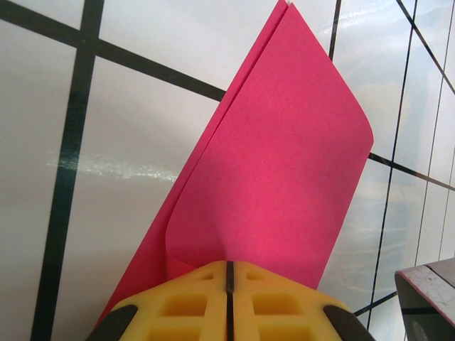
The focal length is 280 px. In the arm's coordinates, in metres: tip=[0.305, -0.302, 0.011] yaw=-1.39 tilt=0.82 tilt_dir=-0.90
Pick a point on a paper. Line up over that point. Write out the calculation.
Paper: at (277, 177)
Spot straight below the gripper: (223, 271)
Gap right in the picture ≈ 0.027 m
Gap up in the picture ≈ 0.030 m
Picture right, in the arm's axes = (cos(yaw), sin(yaw)) = (cos(-1.39), sin(-1.39)) = (0.180, -0.984)
Picture up, in the arm's axes = (-sin(yaw), cos(yaw)) = (0.984, 0.180)
Move = gap right · picture right + gap up · picture up = 0.027 · (0.180, -0.984) + 0.030 · (0.984, 0.180) = (0.034, -0.021) m
Goal = tip + move = (0.305, -0.302) + (0.034, -0.021) = (0.339, -0.323) m
Length of the move = √(0.034² + (-0.021)²) = 0.040 m
Lined up before the move (within 0.02 m)? 0.040 ≥ 0.02, so no
